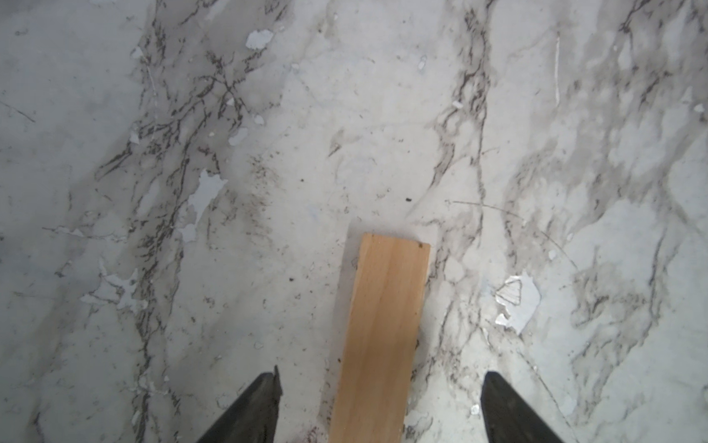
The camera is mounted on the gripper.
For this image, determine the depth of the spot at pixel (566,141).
128mm
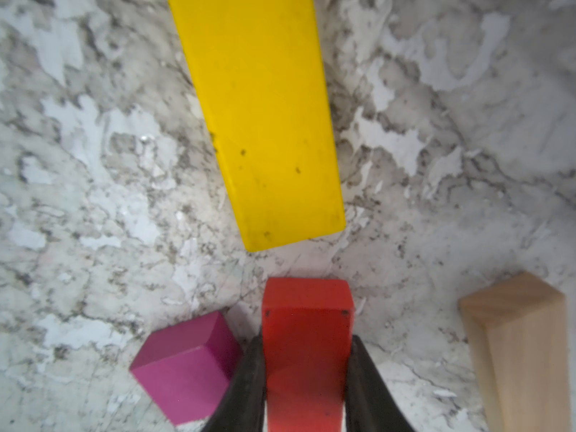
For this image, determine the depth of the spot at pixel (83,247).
84mm
